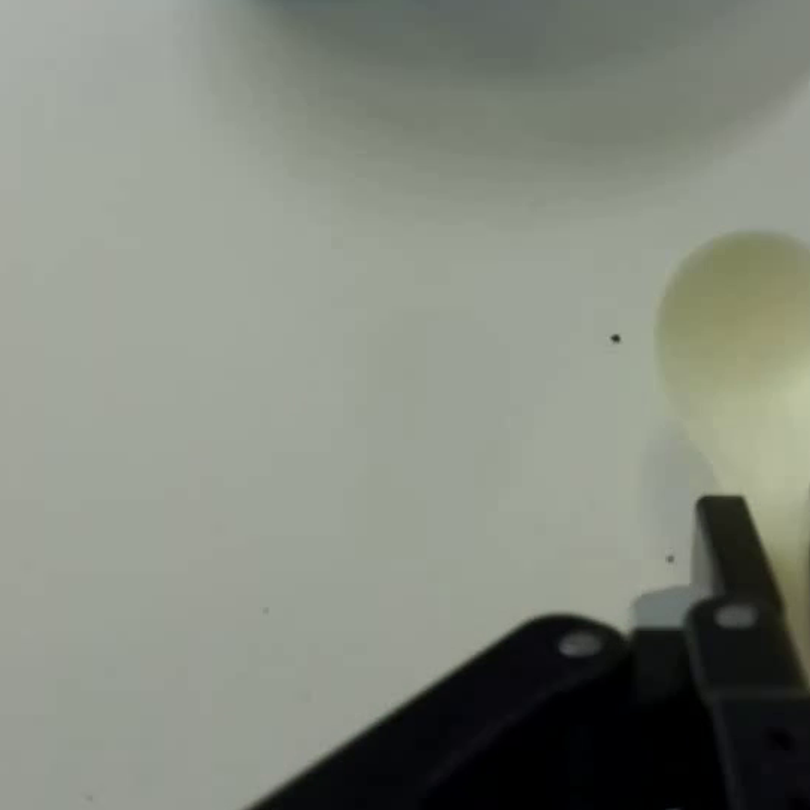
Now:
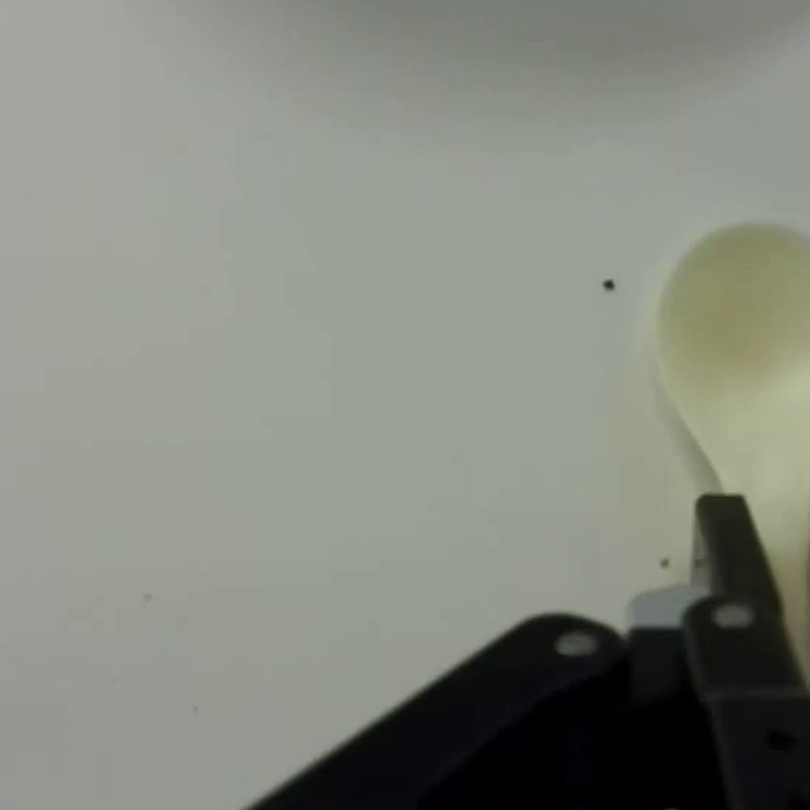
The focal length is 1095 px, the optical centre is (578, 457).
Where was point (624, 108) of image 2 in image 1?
[621, 191]
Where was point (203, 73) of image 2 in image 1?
[285, 196]
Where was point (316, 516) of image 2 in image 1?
[391, 538]
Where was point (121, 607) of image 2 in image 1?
[246, 618]
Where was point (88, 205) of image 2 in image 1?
[204, 308]
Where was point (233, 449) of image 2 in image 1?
[324, 490]
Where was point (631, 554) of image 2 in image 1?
[636, 552]
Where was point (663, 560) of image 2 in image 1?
[668, 556]
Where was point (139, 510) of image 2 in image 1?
[255, 543]
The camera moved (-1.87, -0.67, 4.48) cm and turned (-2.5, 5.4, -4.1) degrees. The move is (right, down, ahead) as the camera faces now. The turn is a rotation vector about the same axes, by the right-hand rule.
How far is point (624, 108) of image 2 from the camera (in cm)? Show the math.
Same point in image 1: (621, 191)
Lens distortion: small
With the camera's turn undone = (621, 191) rotated by (2.5, -5.4, 4.1) degrees = (539, 140)
Disparity in x = 539 - 624 = -85 px
Pixels from centre = 539 - 578 = -39 px
Depth = (focal length * move right - pixels from centre * move ahead) / disparity = (1095 * (-1.87) - (-39) * 4.48) / (-85) = (-2047.65 - (-174.72)) / (-85) = -1872.93 / (-85) = 22.0 cm
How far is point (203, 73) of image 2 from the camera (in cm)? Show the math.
Same point in image 1: (285, 196)
Lens distortion: small
With the camera's turn undone = (285, 196) rotated by (2.5, -5.4, 4.1) degrees = (189, 111)
Disparity in y = 111 - 73 = 38 px
Pixels from centre = 111 - 457 = -346 px
Depth = (focal length * move down - pixels from centre * move ahead) / disparity = (1095 * (-0.67) - (-346) * 4.48) / 38 = (-733.65 - (-1550.08)) / 38 = 816.43 / 38 = 21.5 cm
